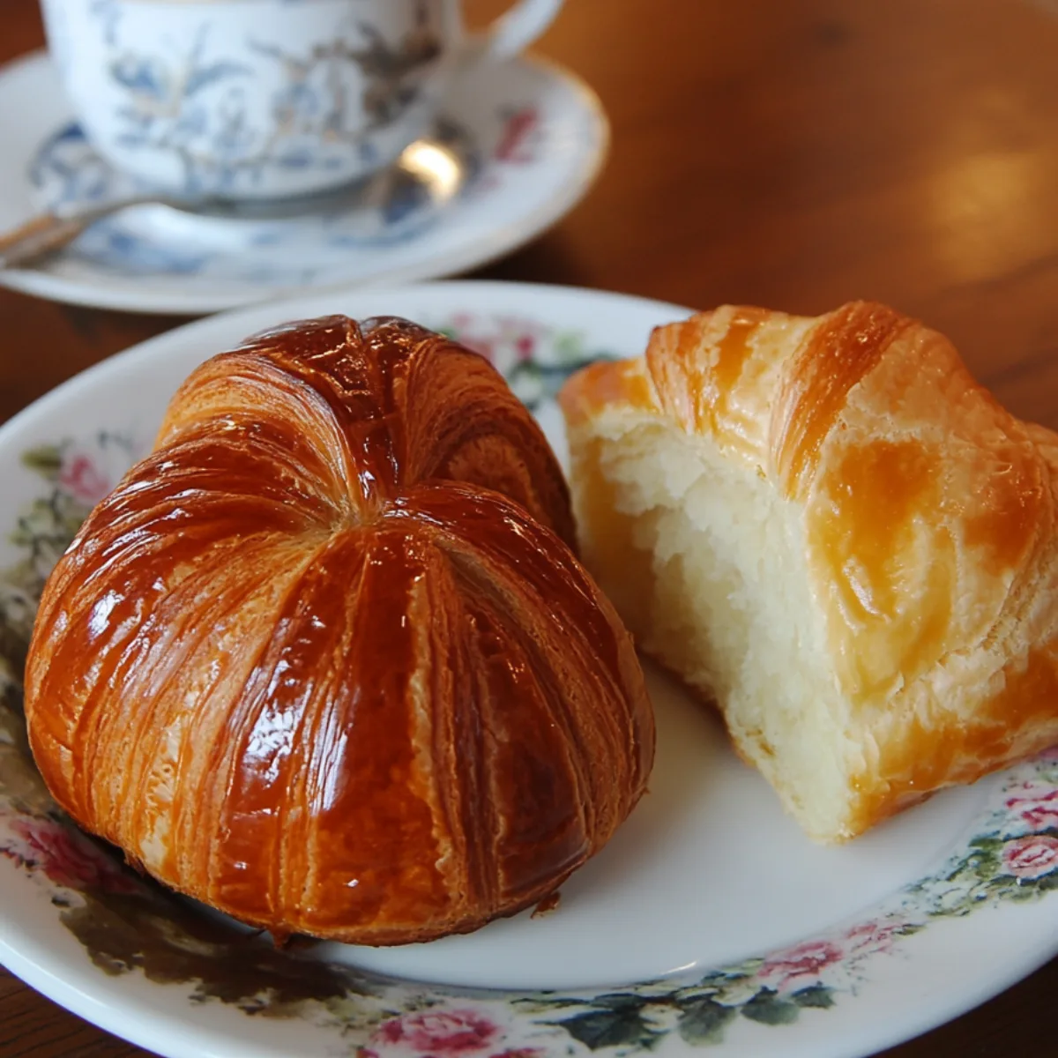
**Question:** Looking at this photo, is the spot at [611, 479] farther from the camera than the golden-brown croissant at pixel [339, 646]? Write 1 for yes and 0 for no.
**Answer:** 1

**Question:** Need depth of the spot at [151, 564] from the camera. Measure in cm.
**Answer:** About 26.8 cm

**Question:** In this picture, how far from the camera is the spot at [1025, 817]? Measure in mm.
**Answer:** About 286 mm

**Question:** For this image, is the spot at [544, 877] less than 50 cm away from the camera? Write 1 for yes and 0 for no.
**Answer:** 1

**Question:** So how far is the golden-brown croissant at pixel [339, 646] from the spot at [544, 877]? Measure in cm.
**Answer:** About 4.5 cm

